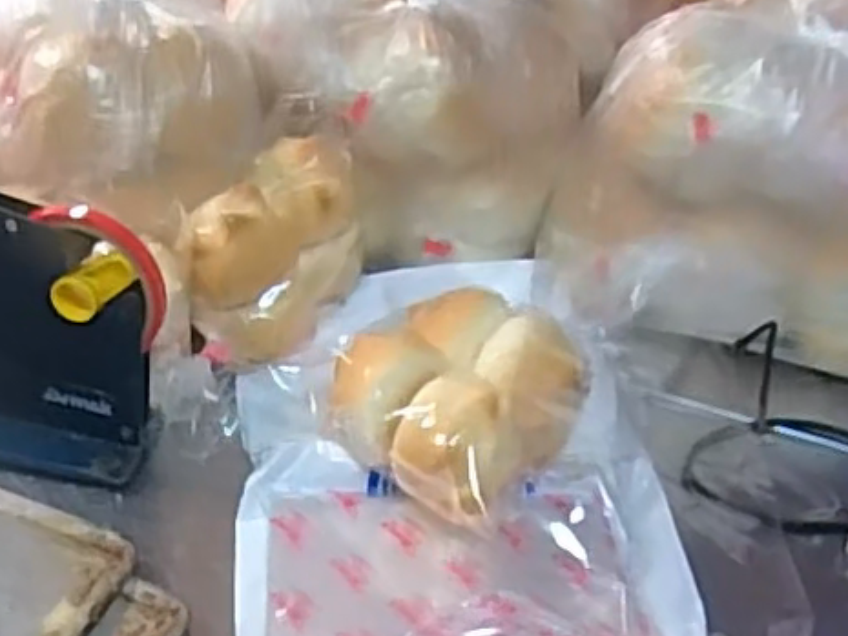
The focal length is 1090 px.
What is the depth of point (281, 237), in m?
0.64
